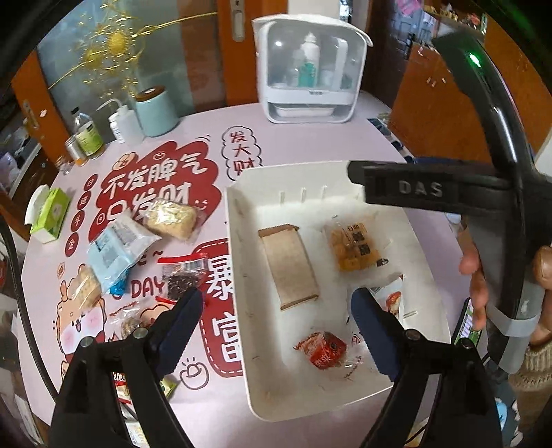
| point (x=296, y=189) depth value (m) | 0.342 |
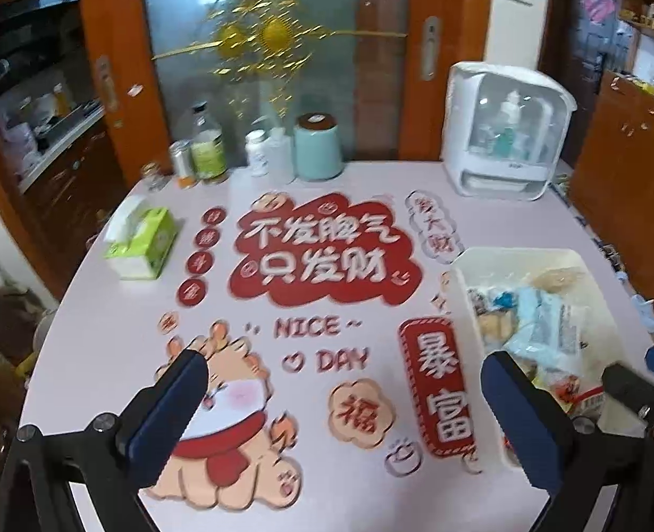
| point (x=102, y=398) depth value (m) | 0.373 |
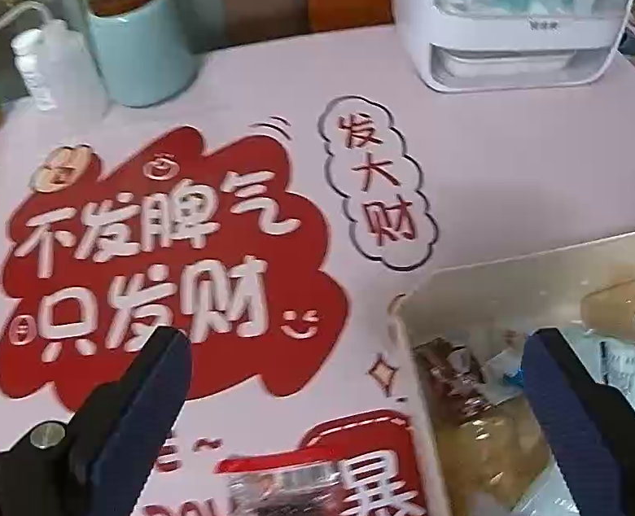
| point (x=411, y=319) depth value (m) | 0.335 |
